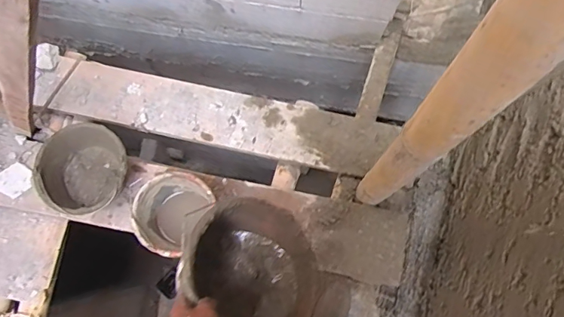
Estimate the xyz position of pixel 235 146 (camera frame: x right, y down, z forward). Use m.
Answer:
(-0.151, -0.040, 1.393)

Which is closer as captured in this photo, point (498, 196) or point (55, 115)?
point (498, 196)

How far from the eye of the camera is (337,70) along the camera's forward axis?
1858mm

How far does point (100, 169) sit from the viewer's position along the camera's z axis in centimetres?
130.4

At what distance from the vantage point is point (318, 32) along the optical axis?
154.1cm

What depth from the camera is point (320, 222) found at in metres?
1.34

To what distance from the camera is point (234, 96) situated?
1415mm

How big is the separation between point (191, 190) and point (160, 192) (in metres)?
0.09

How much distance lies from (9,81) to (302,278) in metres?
0.61

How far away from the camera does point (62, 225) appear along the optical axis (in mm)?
1366

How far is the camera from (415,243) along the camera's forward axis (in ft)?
5.72

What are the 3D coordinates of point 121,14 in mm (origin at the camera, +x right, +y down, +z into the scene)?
(-612, -548, 1637)

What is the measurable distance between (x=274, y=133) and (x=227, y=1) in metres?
0.46

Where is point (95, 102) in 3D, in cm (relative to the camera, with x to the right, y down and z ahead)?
(-61.6, -18.5, 141.5)

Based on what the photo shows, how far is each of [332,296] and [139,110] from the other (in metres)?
0.84

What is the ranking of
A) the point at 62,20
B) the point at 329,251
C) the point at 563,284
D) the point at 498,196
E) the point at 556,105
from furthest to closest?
1. the point at 62,20
2. the point at 329,251
3. the point at 498,196
4. the point at 556,105
5. the point at 563,284

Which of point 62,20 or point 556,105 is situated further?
point 62,20

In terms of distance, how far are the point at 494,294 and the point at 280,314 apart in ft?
1.85

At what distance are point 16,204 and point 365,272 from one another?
1.10 meters

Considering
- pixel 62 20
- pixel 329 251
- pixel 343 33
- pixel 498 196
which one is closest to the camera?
pixel 498 196

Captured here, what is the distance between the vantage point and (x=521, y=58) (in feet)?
1.29

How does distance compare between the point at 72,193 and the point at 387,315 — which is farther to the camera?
the point at 387,315

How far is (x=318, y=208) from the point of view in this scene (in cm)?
135.0
